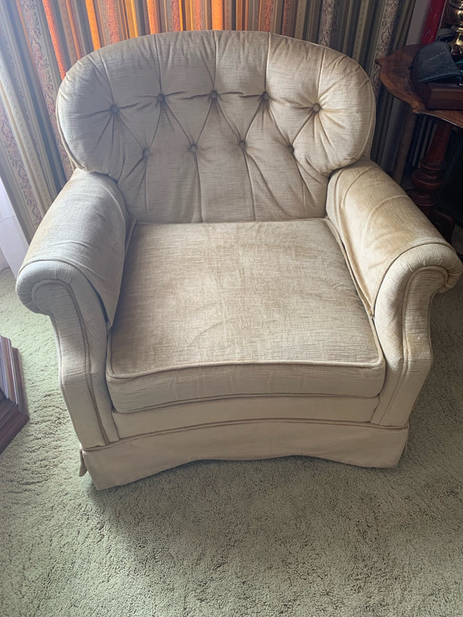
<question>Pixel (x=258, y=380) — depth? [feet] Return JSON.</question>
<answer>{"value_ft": 4.3}</answer>
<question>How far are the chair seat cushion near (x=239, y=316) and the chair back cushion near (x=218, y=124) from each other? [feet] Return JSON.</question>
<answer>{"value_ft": 1.8}</answer>
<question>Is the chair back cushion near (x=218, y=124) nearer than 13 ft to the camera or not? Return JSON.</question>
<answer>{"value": true}</answer>
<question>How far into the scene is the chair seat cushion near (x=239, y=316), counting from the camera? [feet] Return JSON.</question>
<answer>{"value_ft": 4.5}</answer>
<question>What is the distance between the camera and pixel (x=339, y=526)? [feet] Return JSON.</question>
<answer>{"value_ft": 4.6}</answer>
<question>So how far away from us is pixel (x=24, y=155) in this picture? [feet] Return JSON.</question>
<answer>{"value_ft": 6.1}</answer>
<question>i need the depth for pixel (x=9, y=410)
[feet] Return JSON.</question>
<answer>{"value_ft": 5.2}</answer>
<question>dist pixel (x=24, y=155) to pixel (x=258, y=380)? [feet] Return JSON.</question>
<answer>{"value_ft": 3.3}</answer>
